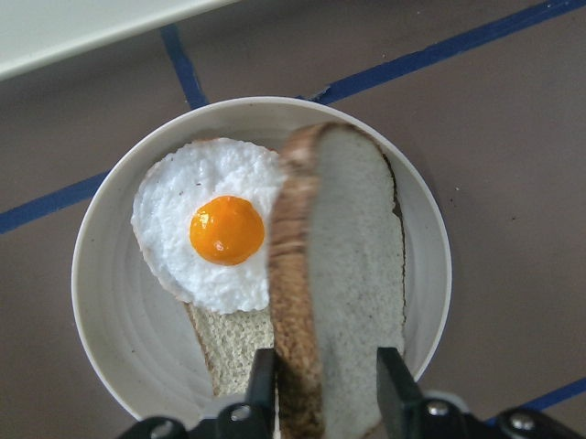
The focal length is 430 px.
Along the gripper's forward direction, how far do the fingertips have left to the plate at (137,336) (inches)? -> about 2.9 in
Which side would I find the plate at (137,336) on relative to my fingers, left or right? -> left
